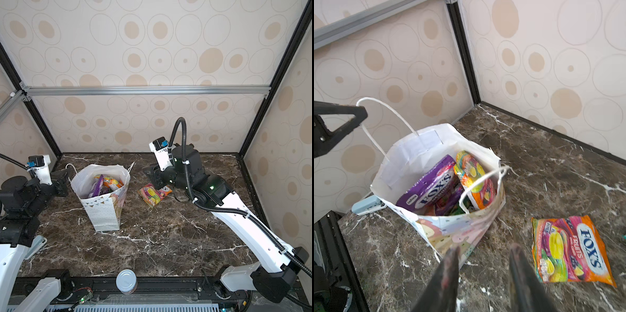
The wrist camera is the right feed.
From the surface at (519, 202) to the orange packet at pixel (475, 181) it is two hundred thirty millimetres.
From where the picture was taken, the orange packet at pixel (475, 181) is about three hundred thirty-seven millimetres away.
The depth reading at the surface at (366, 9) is five hundred five millimetres.
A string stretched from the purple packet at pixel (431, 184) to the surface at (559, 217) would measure three hundred forty-two millimetres.
